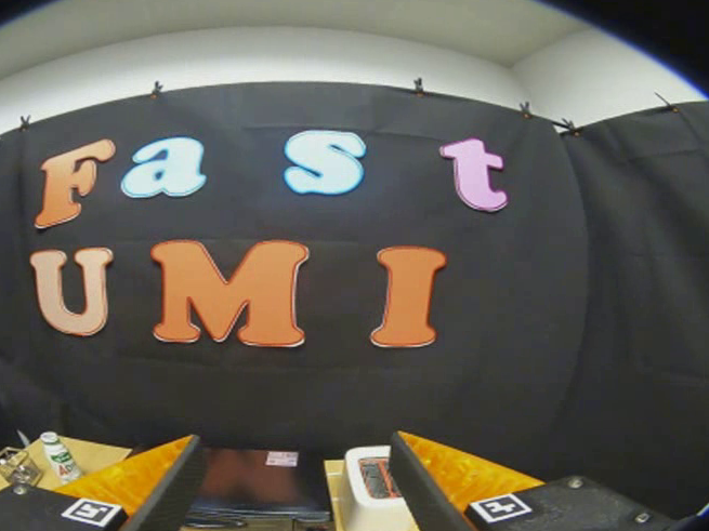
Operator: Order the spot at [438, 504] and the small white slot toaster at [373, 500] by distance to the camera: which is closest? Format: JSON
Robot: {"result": "spot at [438, 504]"}
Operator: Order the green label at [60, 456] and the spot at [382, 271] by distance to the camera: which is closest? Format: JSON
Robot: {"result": "green label at [60, 456]"}
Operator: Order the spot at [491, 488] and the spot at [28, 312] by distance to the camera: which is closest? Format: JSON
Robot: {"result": "spot at [491, 488]"}
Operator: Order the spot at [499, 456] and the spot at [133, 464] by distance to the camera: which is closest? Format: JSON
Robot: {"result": "spot at [133, 464]"}
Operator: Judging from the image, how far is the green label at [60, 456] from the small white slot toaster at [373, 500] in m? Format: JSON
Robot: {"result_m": 0.628}
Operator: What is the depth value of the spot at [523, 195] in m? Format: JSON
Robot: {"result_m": 0.984}
